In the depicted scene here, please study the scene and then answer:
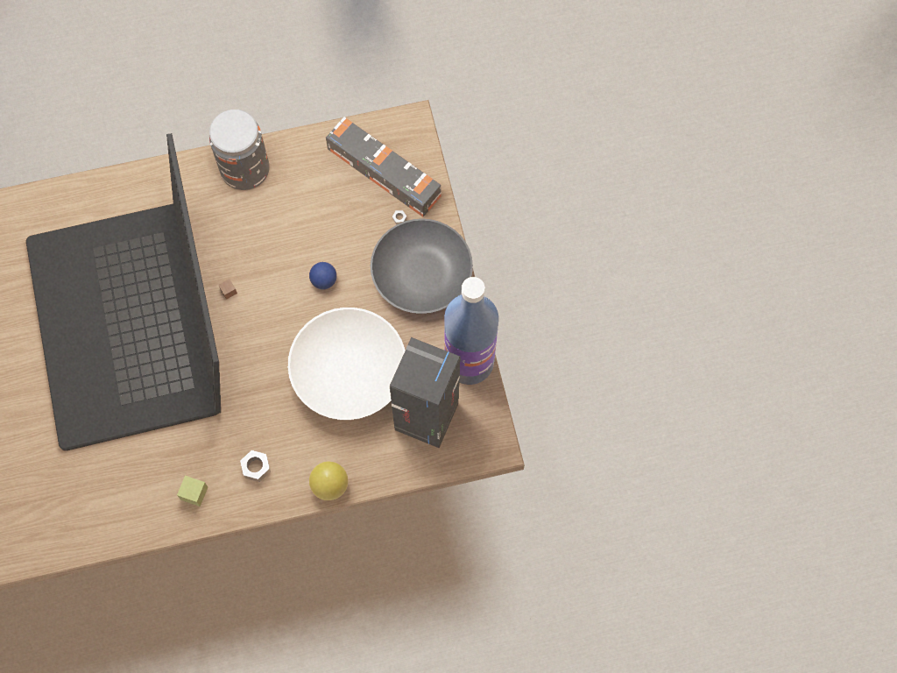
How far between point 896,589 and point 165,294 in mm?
1508

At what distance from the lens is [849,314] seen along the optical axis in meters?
2.828

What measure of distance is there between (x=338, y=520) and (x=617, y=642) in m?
0.585

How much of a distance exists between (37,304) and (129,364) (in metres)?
0.177

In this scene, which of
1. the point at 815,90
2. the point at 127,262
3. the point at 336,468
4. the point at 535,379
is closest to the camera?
the point at 336,468

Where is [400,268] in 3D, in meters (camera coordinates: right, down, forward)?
(-0.074, -0.106, 2.130)

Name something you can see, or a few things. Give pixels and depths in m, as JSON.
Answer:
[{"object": "nut", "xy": [249, 460], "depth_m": 2.015}, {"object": "laptop", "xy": [125, 323], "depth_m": 2.088}]

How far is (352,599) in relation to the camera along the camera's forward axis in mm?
2627

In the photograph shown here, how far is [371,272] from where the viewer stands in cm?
209.5

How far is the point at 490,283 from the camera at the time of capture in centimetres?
284.8

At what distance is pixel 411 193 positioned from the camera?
2.132 metres

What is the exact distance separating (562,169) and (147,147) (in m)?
0.896

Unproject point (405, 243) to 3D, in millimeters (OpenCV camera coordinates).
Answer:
(-68, -146, 2138)

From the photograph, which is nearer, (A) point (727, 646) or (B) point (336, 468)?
(B) point (336, 468)

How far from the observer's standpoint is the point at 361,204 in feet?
7.123

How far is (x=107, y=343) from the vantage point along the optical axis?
6.820ft

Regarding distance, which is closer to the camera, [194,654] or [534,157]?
[194,654]

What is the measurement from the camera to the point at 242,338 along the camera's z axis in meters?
2.094
